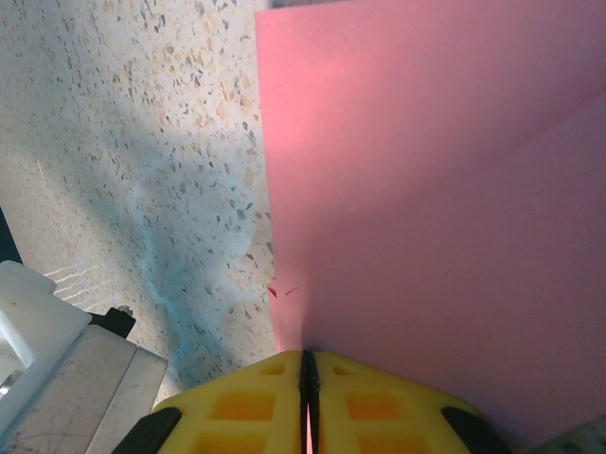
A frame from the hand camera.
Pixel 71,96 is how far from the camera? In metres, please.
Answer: 0.159
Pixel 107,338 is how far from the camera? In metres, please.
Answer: 0.093
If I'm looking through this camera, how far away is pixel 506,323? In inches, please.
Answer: 2.2
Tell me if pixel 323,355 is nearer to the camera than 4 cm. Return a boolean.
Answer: False
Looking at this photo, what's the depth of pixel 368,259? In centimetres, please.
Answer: 7.0
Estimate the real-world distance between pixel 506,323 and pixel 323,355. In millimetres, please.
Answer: 42
